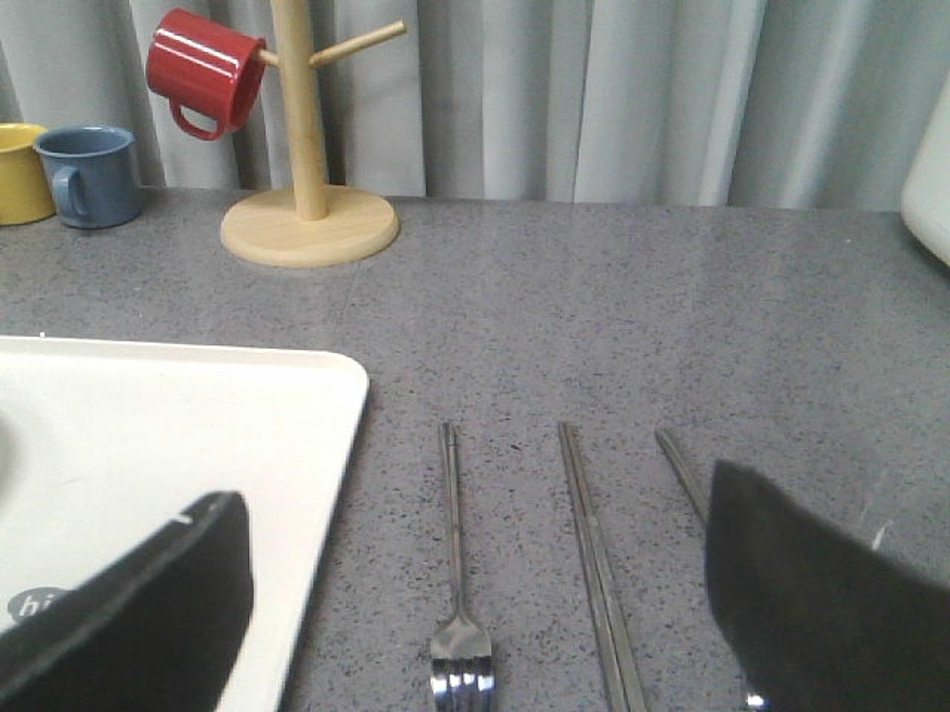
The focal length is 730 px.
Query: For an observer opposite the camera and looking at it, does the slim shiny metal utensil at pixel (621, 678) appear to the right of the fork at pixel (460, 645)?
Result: no
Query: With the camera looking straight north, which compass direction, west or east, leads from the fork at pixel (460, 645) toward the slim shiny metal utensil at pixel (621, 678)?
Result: east
